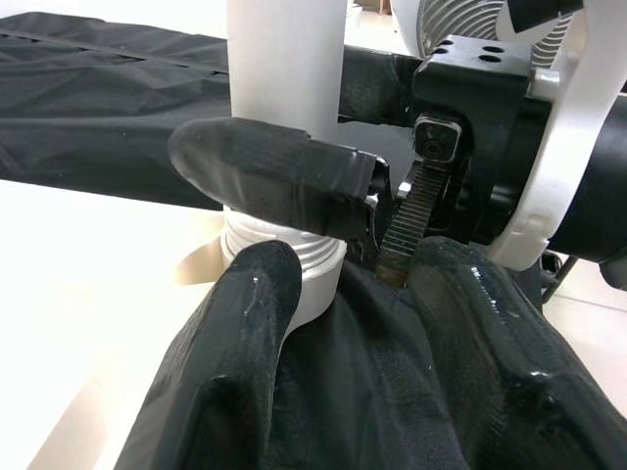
How far from the camera would you say pixel (195, 330) is, in m? No need to be exact. Just the number.
Answer:
0.06
Give me the range from the camera to pixel (472, 151). Report lengths in m. No need to be exact. Just the number.
Answer:
0.10
Estimate the camera's range to pixel (219, 252). Report lengths in m. No need to be exact. Just the number.
Answer:
0.16
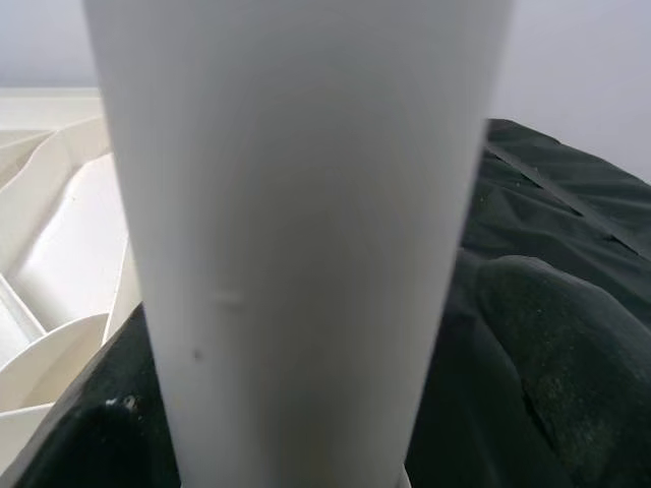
How far from the camera would you say pixel (209, 265) is, in m? No need to be exact. Just the number.
Answer:
0.05
Give me the range from the camera to pixel (586, 322). Report lengths in m. No need to be exact. Just the number.
Answer:
0.07
Estimate the camera's range to pixel (256, 79). Report lengths in m. No need to be exact. Just the number.
Answer:
0.05
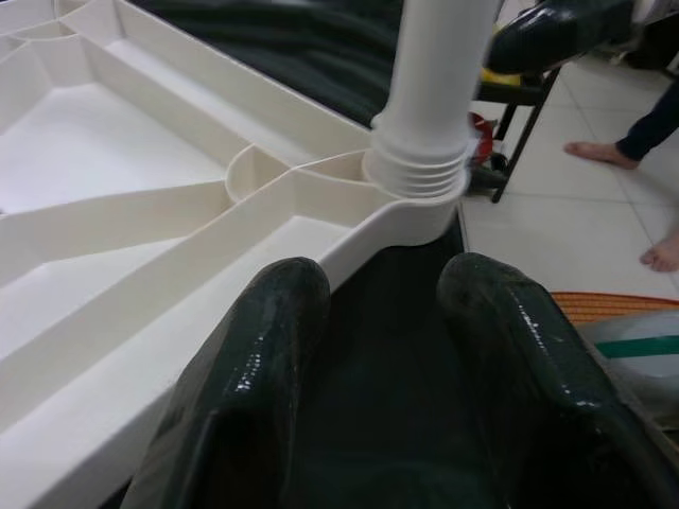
How far from the camera would you say pixel (340, 71) is, in m? No need to be exact. Just the number.
Answer:
0.32
Give me the range from the camera to pixel (446, 309). Report lengths in m. No need to be exact. Just the number.
Answer:
0.10
Estimate the camera's range to pixel (243, 210). Report lengths in m. No need to be exact. Just the number.
Answer:
0.18
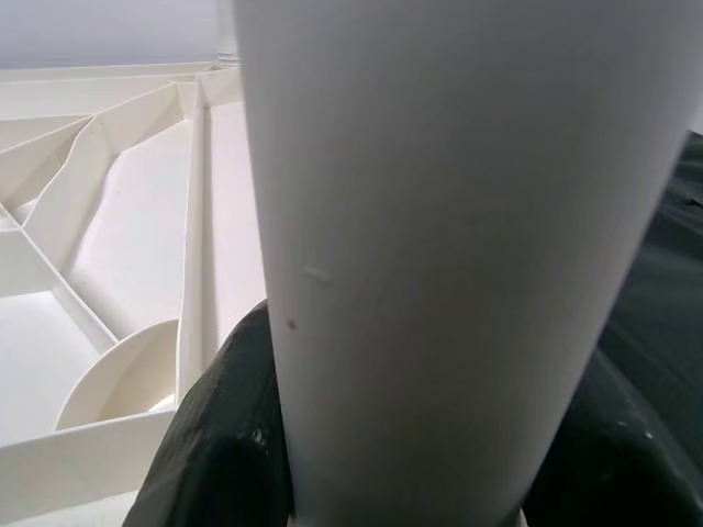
How far from the camera would you say pixel (271, 399) is, in m? No need to be exact. Just the number.
Answer:
0.06
Give me the range from the camera to pixel (594, 143). Report lengths in m. No need to be exact. Just the number.
Answer:
0.04
Estimate the camera's range to pixel (160, 71). Report lengths in m. No need to be exact. Just the number.
Answer:
0.45
